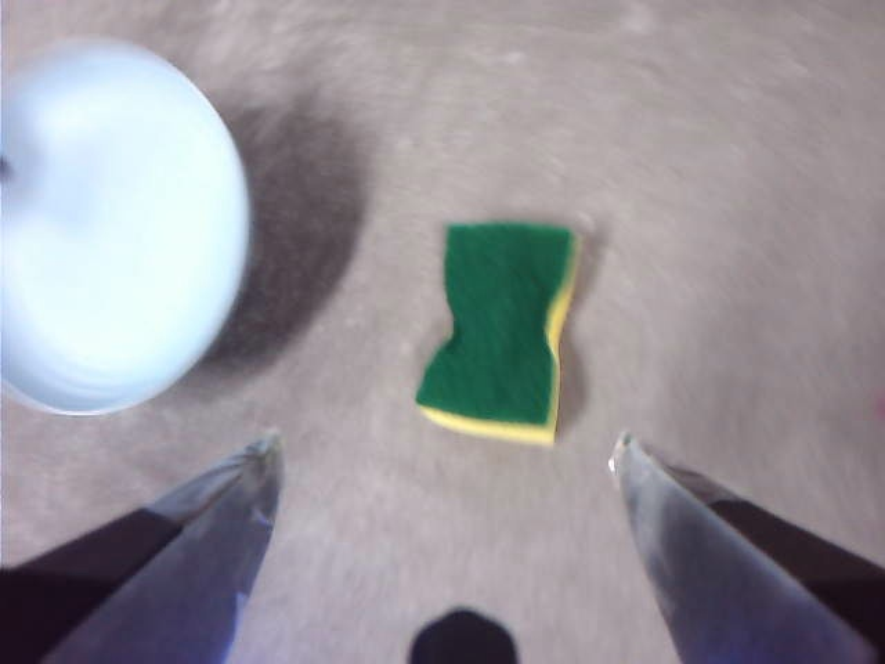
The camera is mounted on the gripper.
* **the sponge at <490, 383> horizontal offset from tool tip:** right by 0.7 in
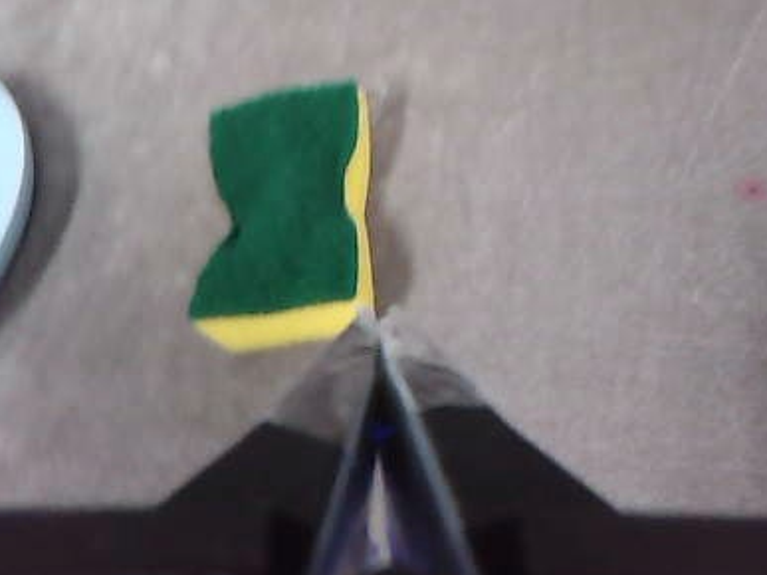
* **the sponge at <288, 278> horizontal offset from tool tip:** left by 1.3 in
